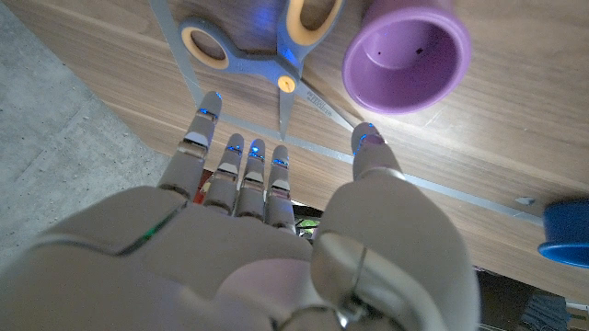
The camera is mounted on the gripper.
**Question:** quick q: pixel [488, 265] farther from cam than the purple plastic cup @ [405, 57]? Answer in JSON.
**Answer:** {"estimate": true}

**Question:** I'm trying to figure out if pixel [506, 86] or pixel [165, 86] is closer to the camera. Which? Answer in JSON.
**Answer:** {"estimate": "pixel [506, 86]"}

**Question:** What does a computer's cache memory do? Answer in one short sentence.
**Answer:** It stores frequently used data so the processor can access it quickly.

**Question:** how far is it pixel [170, 39] to the purple plastic cup @ [405, 57]
Measure in millimetres. Answer in JSON.
**Answer:** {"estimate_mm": 213}

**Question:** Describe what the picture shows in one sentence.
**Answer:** A robotic hand with metallic fingers reaches over a wooden table that holds an open pair of blue and orange scissors, a purple cup and a blue object at the right edge.

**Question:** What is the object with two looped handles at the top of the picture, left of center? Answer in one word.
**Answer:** Scissors

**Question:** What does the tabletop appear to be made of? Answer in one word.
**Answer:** Wood

